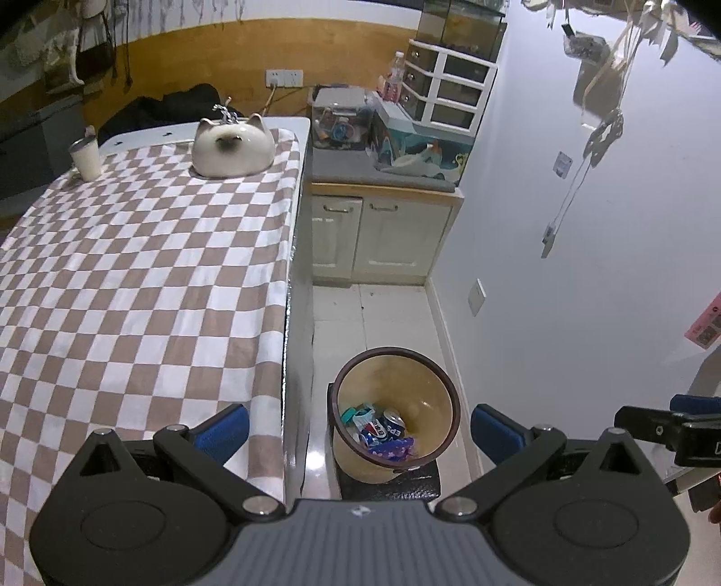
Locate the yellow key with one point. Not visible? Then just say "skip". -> skip
Would you say the brown-and-white checked cloth at [189, 343] is behind point [257, 94], depth-wise, from the camera's view? Reply YES or NO. Not visible? Then just say "skip". -> NO
Do you see a pale tiled floor anywhere? Reply YES or NO. -> YES
